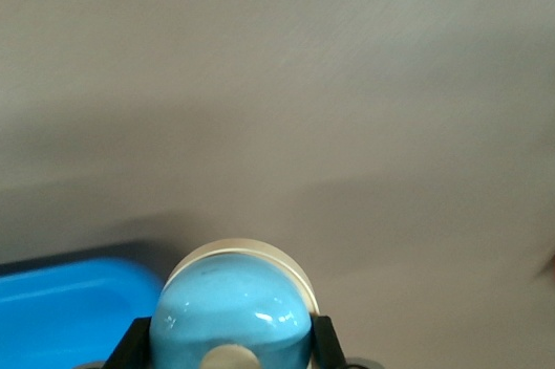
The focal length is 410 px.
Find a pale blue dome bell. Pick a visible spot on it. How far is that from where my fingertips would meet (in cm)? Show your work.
Where the fingertips would meet: pixel (231, 333), depth: about 16.4 cm
Pale blue dome bell: pixel (231, 323), depth: about 12.4 cm
Ahead = object depth - fingertip depth = 12.4 - 16.4 = -4.0 cm
Right of the fingertips: about 0.3 cm
Down from the fingertips: about -1.8 cm
Distance = sqrt(ahead^2 + right^2 + down^2) = sqrt((-4.0)^2 + 0.3^2 + (-1.8)^2) = 4.4 cm
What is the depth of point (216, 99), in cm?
23.7
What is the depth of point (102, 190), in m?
0.24
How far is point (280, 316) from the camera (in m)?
0.13
